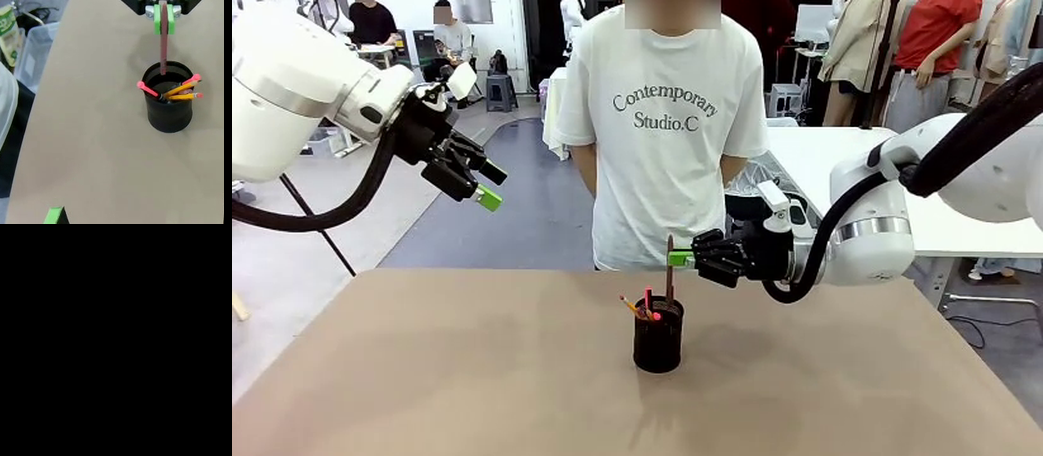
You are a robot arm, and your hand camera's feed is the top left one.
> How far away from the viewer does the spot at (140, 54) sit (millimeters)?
600 millimetres
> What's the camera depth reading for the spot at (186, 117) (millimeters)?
474 millimetres
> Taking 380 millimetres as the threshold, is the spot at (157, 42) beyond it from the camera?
Yes
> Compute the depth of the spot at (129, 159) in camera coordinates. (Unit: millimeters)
490 millimetres
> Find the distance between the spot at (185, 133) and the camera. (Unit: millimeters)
492 millimetres
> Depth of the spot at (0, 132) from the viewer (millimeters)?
676 millimetres
